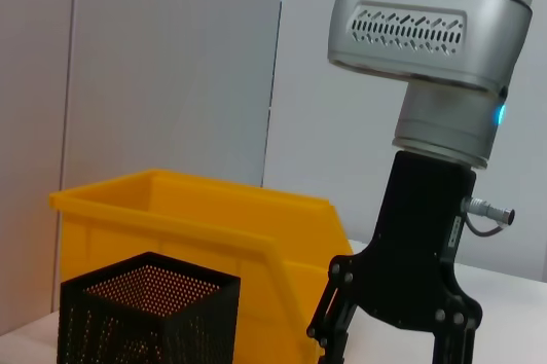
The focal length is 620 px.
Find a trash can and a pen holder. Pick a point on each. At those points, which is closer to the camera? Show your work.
Trash can: at (206, 226), depth ≈ 43.7 cm
Pen holder: at (145, 314), depth ≈ 31.9 cm
Compare the depths: 31.9 < 43.7
Answer: pen holder
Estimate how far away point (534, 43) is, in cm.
80.7
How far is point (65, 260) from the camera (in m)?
0.484
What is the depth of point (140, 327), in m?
0.320
